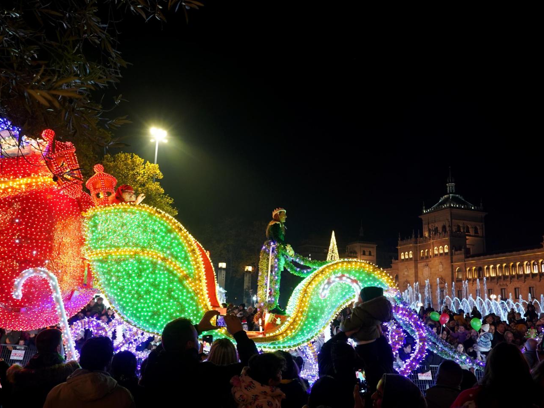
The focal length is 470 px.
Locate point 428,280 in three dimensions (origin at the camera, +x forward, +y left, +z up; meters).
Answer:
(71.41, -23.63, -11.61)

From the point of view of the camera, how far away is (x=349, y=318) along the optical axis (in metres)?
4.38

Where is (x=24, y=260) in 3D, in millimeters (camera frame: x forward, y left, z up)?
(5915, 3083, -700)

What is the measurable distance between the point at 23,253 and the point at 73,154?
1.40 metres

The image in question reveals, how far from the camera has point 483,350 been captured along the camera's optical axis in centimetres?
1032

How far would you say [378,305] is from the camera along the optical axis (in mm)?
4382

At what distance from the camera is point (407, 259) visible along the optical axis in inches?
3034

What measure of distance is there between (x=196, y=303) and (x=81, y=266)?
174 cm

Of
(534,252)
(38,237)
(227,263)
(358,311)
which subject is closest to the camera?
(358,311)

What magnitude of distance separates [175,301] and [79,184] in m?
1.98

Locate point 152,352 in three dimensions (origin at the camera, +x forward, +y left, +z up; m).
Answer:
(3.29, 0.83, -1.03)

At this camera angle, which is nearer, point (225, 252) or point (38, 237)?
point (38, 237)

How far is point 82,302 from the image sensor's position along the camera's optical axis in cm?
698

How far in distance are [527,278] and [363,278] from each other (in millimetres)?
58607

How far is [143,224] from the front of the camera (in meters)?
6.53

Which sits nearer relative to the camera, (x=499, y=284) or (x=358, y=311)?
(x=358, y=311)

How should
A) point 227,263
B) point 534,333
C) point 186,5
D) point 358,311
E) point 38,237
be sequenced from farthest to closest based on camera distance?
point 227,263 > point 534,333 > point 38,237 > point 358,311 > point 186,5

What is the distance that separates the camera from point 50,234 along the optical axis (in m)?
6.17

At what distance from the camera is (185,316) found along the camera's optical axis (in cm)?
647

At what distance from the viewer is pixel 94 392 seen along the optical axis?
2.64 m

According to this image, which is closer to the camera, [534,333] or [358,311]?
[358,311]

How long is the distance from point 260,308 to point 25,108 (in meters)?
4.94

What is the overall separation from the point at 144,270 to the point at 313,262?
8.17ft
